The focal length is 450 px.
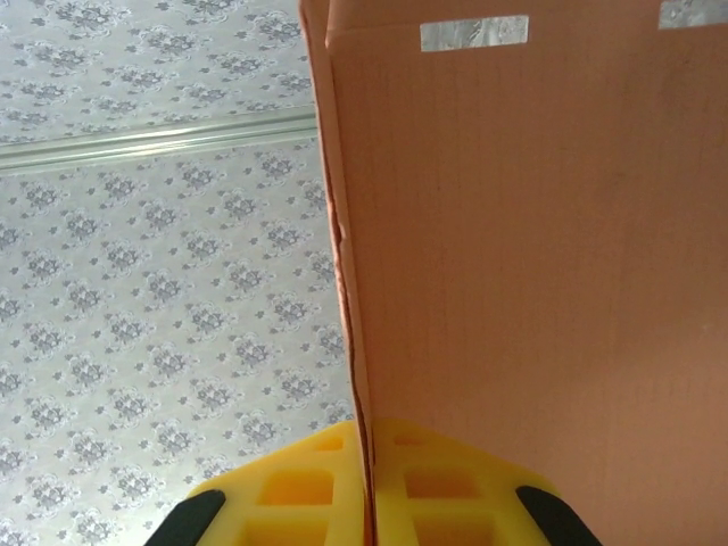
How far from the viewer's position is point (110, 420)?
66.7 cm

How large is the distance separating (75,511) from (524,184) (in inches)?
32.09

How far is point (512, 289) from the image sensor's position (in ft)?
0.30

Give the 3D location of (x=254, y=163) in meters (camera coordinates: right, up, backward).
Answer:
(-0.180, 0.178, -0.715)

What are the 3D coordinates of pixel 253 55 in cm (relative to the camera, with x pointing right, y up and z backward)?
(-14.1, 27.5, -55.5)

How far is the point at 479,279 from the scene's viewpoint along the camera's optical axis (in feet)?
0.30

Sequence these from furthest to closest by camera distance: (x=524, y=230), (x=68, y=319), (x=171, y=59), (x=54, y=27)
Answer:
(x=68, y=319) → (x=171, y=59) → (x=54, y=27) → (x=524, y=230)

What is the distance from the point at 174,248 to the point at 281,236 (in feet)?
0.56

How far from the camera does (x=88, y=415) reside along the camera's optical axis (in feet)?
2.19

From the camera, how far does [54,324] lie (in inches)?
27.12

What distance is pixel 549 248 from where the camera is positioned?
9.2 centimetres

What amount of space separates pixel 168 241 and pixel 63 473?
0.38 metres

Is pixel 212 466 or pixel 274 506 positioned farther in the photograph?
pixel 212 466

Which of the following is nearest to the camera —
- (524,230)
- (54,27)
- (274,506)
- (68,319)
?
(274,506)

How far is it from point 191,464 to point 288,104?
563 mm

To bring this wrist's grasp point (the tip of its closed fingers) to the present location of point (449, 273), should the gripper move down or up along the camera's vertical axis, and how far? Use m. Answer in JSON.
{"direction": "up", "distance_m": 0.035}

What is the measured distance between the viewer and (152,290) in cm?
69.2

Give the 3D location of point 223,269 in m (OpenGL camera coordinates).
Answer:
(-0.222, 0.007, -0.694)

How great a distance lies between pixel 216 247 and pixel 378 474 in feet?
2.22

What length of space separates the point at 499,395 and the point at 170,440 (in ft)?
2.25

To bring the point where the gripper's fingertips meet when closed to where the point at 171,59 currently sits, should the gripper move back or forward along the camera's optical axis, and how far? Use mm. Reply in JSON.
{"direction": "forward", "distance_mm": 451}

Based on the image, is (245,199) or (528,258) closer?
(528,258)

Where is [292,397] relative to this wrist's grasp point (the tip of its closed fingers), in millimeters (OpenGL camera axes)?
(-110, -150, -571)

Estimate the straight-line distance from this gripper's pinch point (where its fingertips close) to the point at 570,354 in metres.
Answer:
0.05

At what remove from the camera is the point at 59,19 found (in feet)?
1.51

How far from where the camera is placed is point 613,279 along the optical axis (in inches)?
3.69

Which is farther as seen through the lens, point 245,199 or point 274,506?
point 245,199
